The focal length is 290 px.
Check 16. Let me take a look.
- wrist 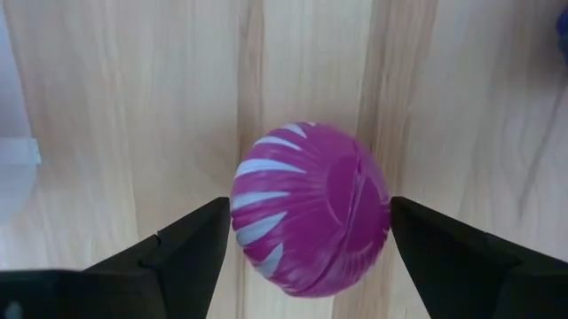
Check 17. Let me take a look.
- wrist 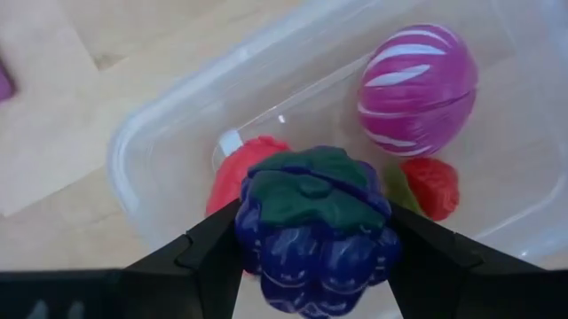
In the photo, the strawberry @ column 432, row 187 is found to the right of the gripper.
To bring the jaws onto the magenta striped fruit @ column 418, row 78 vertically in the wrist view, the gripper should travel 5 centimetres up.
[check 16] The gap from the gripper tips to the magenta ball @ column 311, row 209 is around 3 centimetres.
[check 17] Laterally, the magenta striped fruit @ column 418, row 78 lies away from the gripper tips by 4 centimetres to the right.
